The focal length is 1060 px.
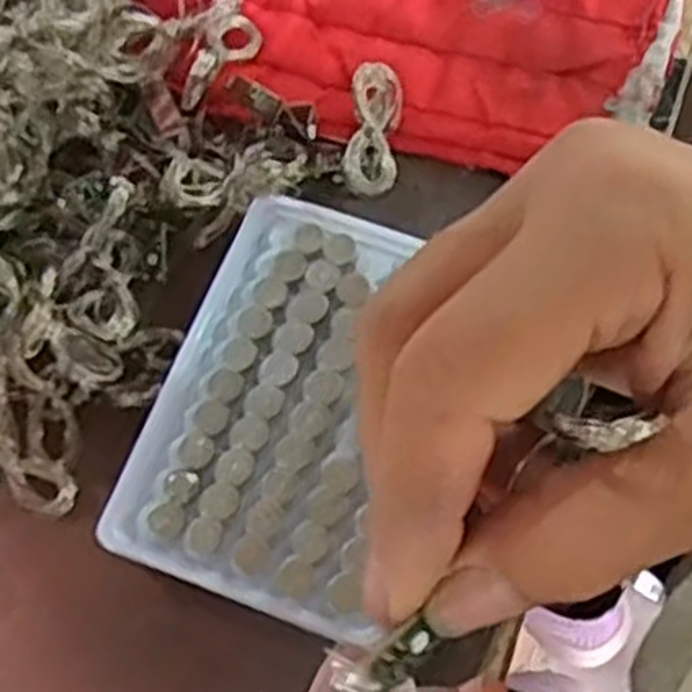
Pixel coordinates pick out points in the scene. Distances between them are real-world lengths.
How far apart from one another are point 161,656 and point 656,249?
238 mm

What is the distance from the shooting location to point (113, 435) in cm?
36.6

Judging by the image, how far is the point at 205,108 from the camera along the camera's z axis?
1.314 ft

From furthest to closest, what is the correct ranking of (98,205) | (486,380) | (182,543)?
(98,205) > (182,543) > (486,380)

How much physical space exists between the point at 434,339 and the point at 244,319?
190mm

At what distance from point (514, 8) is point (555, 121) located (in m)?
0.054

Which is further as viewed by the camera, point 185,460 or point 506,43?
point 506,43

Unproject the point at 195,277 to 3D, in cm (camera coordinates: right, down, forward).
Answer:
(-5.2, -2.4, 37.5)

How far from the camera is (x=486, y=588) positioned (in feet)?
0.588

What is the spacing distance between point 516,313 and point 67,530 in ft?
0.783

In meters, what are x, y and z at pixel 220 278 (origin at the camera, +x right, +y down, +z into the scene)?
(-0.044, -0.024, 0.375)

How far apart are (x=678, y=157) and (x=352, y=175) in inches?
8.61

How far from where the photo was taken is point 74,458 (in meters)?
0.364

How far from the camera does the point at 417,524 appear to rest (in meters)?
0.170

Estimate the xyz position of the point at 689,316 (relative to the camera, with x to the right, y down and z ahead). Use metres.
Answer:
(0.056, -0.005, 0.169)

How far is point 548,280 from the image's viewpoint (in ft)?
0.540

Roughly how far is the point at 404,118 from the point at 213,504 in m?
0.160

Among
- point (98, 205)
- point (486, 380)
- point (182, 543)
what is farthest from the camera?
point (98, 205)

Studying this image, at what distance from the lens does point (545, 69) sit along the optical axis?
1.302ft

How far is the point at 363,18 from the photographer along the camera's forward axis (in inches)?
16.13

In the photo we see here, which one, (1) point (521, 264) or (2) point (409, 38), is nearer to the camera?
(1) point (521, 264)

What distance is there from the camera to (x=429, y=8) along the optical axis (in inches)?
16.05

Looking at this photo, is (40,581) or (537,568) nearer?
(537,568)
